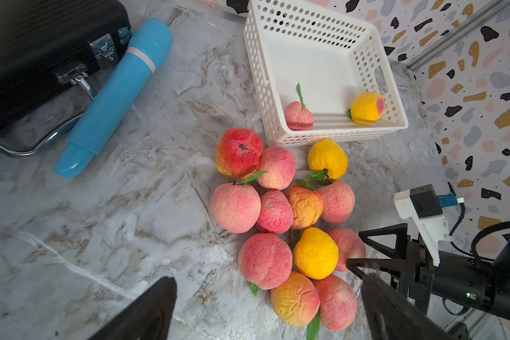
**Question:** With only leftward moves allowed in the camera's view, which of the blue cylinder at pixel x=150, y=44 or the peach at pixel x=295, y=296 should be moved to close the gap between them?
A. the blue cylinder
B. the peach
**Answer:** B.

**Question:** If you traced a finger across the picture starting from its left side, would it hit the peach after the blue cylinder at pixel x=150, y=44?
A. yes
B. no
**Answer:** A.

